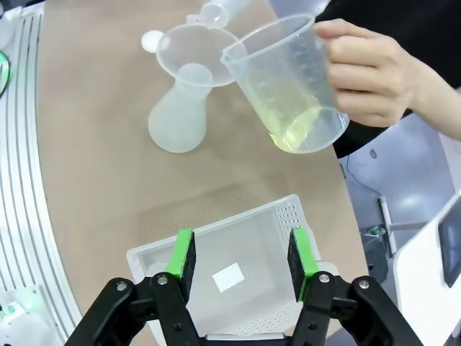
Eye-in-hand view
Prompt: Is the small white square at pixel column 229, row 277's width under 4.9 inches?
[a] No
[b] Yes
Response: [b] Yes

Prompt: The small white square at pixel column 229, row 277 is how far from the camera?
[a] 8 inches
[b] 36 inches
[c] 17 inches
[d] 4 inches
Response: [c] 17 inches

